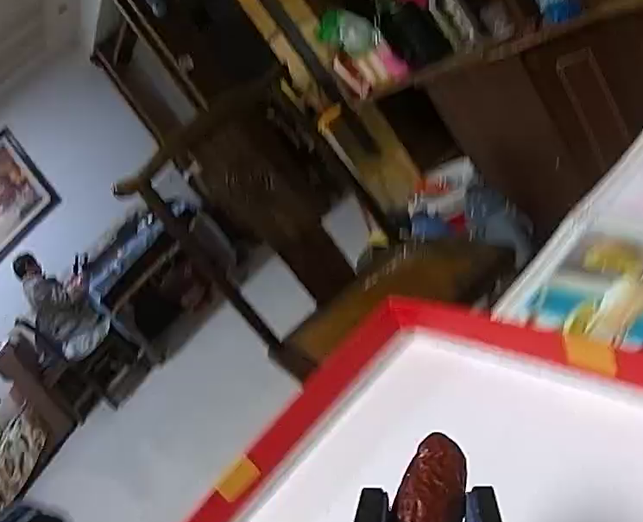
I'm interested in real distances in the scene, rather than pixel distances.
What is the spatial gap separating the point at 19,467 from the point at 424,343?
14.558 ft

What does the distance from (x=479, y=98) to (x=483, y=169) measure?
0.914 feet

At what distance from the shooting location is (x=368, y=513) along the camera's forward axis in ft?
0.34

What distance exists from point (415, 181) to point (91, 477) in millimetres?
2461

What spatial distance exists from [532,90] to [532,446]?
4.285 ft

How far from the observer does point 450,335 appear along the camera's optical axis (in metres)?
0.27

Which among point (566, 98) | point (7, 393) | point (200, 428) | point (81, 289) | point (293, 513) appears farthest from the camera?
point (7, 393)

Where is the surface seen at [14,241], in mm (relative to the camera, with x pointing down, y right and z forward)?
(-331, -2885, 4394)

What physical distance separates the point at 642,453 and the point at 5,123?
17.982 feet

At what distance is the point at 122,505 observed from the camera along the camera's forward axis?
2.25m

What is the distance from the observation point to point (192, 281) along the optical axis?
13.369 feet

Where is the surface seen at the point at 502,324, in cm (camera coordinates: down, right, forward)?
(2.8, 8.3, 23.4)

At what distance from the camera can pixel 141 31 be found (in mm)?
3422

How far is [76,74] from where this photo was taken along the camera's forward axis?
4608 mm

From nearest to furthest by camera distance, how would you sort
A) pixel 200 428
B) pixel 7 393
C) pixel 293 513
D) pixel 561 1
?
pixel 293 513 < pixel 561 1 < pixel 200 428 < pixel 7 393

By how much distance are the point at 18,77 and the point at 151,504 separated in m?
4.27

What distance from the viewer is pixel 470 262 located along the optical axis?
0.95 meters

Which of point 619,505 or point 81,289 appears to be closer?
point 619,505

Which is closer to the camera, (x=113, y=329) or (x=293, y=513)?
(x=293, y=513)

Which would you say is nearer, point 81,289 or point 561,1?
point 561,1

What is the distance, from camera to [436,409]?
0.801ft

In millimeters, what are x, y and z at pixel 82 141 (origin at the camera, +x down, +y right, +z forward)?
(-1215, -2298, 4658)

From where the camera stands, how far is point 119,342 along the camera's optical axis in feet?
11.92
